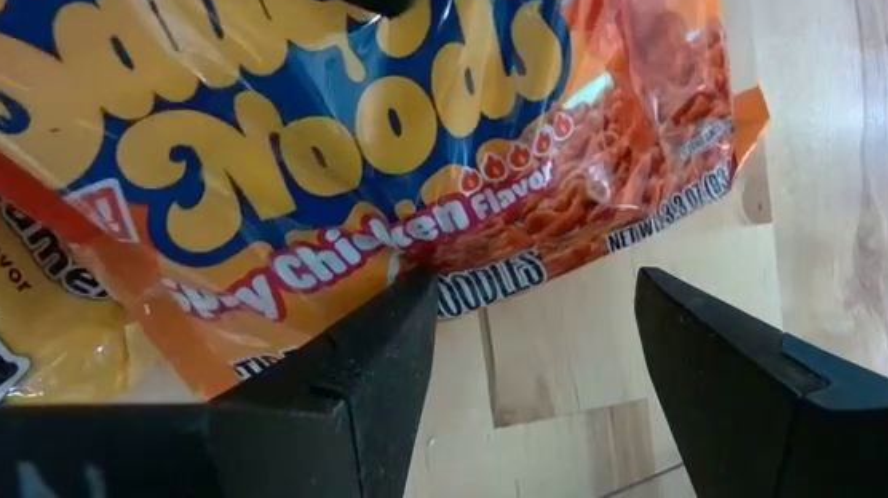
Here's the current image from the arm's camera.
Operator: To tow the yellow packet at (23,307) further from the centre of the photo, which side of it should the rope be tied to, left or right?
Robot: left
Operator: Which side of the orange-red Maruchan noodle packet at (358,131), right or left from the camera's view, can a gripper come in from sideways with no risk of bumping the yellow packet at (23,307)?
Robot: right
Operator: Taking image rows numbered from the top, is the row of the orange-red Maruchan noodle packet at (358,131) minus the row of the yellow packet at (23,307) positive or negative?
Robot: negative
